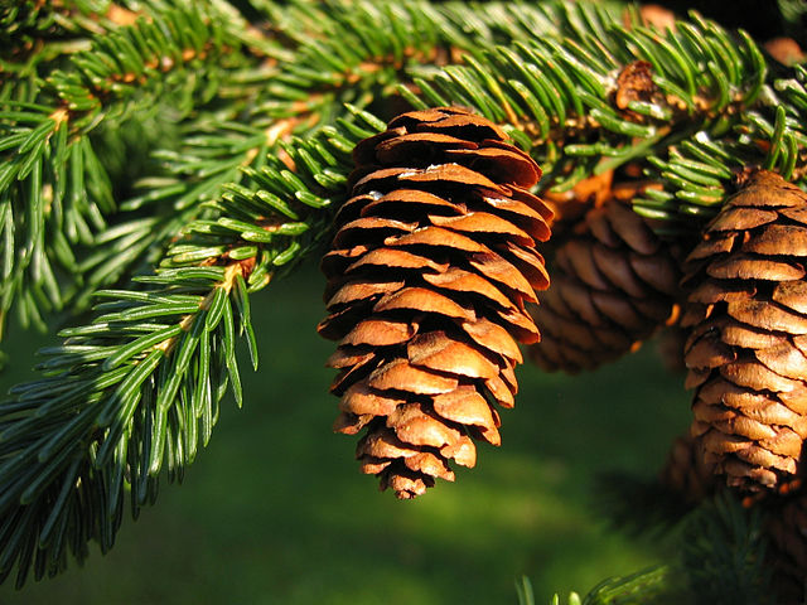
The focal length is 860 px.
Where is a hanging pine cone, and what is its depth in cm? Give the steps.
Position in the image: (431, 294)
Edges: (405, 494), (454, 109)
Size in the image = sqrt((454 - 405)^2 + (494 - 109)^2) = 388 px
Real size: about 4.8 cm
Depth = focal length * real size / size in the image = 860 * 4.8 / 388 = 10.6 cm
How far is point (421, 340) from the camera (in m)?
0.105
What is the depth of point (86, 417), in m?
0.109
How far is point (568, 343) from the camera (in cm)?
13.7
